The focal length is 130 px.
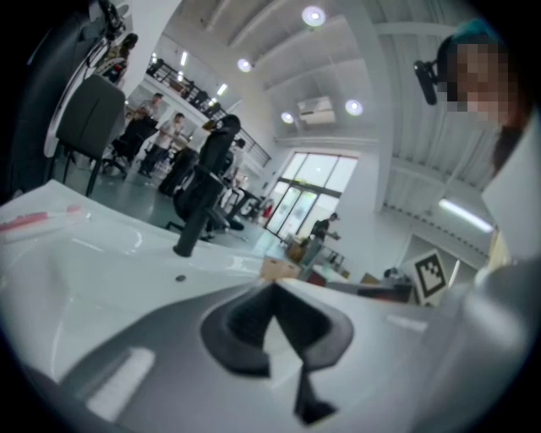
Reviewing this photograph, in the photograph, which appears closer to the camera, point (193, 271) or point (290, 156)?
point (193, 271)

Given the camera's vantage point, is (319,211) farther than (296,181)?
No

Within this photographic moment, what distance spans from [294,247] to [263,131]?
5276 mm

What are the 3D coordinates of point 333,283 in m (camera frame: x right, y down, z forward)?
(0.092, 0.101, 0.168)

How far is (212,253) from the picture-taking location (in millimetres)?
322

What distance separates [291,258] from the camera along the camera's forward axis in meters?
3.114

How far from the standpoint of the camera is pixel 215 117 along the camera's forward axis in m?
4.035

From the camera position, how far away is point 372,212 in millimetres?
2909

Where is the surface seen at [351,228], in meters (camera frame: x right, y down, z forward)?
(2.150, 0.328, 3.140)

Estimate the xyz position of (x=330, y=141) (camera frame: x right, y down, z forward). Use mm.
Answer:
(2235, -2869, 4196)

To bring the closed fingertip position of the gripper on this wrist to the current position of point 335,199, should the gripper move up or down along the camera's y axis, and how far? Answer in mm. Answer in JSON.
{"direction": "up", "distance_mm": 625}

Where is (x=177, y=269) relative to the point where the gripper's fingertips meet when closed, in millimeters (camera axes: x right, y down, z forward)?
(-189, 48, 92)

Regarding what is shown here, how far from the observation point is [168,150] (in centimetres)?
285.0

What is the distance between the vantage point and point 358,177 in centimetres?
341.1

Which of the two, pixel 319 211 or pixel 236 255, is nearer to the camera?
pixel 236 255

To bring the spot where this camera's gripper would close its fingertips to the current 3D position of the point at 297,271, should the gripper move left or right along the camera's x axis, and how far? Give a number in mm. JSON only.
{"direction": "right", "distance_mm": 50}

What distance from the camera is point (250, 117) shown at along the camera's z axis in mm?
4647

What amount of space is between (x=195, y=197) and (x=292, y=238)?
3044 mm

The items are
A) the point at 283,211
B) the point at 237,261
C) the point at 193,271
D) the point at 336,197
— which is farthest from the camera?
the point at 283,211

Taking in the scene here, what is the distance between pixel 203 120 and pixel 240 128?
14.817 feet

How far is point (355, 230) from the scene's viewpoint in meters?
3.055

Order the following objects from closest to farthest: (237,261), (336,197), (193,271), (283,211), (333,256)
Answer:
1. (193,271)
2. (237,261)
3. (333,256)
4. (336,197)
5. (283,211)

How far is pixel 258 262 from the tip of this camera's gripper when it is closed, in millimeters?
363

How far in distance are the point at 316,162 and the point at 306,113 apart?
1.890 meters

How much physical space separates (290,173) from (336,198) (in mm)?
2354

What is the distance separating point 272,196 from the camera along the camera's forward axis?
5474 millimetres

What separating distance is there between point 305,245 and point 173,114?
5.848 meters
